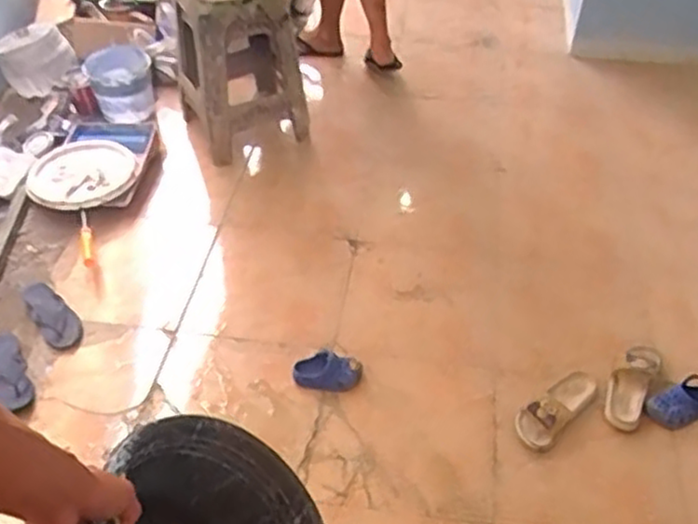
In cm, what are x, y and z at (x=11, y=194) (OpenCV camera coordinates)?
(-102.0, -20.5, 224.7)

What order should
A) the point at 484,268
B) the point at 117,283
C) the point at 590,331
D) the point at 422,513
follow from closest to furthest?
the point at 422,513, the point at 590,331, the point at 484,268, the point at 117,283

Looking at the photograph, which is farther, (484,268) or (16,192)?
(16,192)

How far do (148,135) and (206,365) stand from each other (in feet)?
3.335

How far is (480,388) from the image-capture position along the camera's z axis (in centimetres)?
174.2

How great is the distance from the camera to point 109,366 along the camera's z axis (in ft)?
5.974

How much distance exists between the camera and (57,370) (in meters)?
1.806

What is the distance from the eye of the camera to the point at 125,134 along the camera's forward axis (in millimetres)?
2492

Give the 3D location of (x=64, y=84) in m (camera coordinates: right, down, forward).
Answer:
(-1.019, -0.638, 2.657)

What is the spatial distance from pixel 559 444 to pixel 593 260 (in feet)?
2.032

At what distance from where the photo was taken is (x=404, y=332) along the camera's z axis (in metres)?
1.876

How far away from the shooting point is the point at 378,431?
1661 millimetres

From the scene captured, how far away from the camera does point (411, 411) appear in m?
1.705

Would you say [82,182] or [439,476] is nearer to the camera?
[439,476]

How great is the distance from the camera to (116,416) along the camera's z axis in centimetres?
170.3

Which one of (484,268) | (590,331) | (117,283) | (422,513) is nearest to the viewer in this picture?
(422,513)

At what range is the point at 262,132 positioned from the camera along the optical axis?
2.611 metres

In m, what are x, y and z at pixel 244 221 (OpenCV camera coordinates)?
(-0.316, -0.123, 2.221)

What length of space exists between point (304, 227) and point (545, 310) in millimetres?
733

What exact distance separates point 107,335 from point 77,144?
786 mm

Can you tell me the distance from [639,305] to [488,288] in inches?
15.63

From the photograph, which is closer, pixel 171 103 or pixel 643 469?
pixel 643 469

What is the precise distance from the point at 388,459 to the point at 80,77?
1829 millimetres
